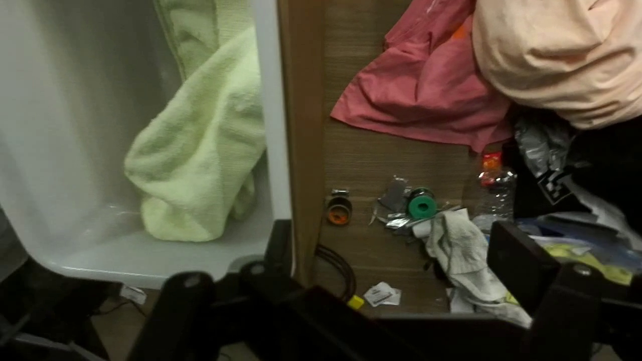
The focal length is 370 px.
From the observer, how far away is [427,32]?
556 mm

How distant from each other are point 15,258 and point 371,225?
2.266 metres

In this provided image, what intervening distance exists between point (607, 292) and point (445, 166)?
1.897 feet

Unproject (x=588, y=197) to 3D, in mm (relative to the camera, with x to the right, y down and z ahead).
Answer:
(424, 24, 588)

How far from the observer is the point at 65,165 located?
0.386 m

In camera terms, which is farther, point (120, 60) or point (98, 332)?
point (98, 332)

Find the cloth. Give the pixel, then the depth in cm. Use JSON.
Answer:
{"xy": [200, 160], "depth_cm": 33.5}

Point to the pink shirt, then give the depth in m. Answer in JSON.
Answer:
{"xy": [426, 95], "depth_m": 0.560}

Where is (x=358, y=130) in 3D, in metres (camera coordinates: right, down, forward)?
(0.065, -0.094, 0.657)

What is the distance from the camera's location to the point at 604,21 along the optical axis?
42.8 cm

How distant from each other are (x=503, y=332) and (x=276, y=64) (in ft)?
0.680

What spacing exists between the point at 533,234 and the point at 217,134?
57.6cm

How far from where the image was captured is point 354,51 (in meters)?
0.591

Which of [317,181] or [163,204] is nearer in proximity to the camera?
[163,204]

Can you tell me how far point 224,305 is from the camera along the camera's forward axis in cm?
10.9

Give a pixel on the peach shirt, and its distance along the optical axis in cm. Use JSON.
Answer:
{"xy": [562, 54], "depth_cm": 44.8}

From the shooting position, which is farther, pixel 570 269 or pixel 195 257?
pixel 195 257

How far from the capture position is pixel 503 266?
5.84 inches

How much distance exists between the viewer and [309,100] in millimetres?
411

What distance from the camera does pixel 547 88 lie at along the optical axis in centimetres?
48.8
